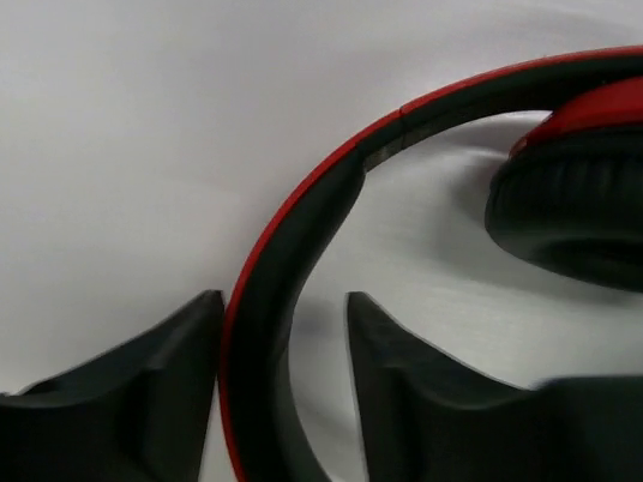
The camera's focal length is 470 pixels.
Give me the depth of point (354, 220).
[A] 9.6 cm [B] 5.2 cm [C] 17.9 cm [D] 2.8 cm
[C]
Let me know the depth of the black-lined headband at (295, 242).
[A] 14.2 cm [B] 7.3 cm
[A]
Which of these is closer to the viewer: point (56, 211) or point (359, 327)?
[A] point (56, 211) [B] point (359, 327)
[B]
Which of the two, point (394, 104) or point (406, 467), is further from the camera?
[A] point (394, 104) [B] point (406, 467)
[A]
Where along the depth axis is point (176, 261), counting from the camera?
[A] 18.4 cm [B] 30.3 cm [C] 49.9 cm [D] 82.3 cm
[A]
